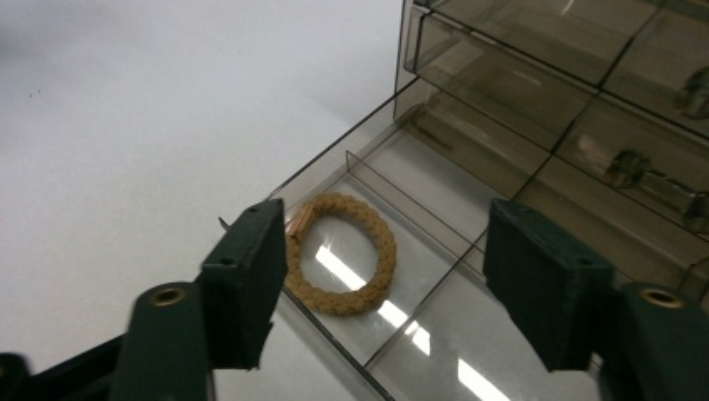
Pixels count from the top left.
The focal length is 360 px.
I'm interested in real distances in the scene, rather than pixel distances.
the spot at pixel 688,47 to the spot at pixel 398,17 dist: 20.6 centimetres
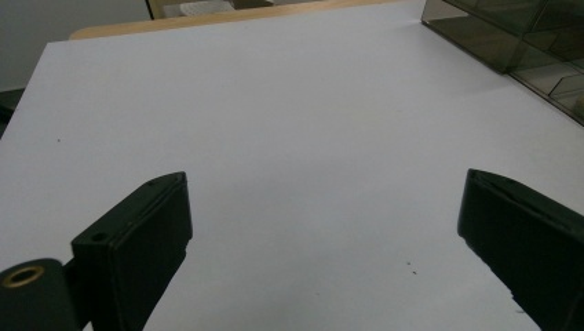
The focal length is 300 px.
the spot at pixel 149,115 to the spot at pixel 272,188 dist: 12.7 centimetres
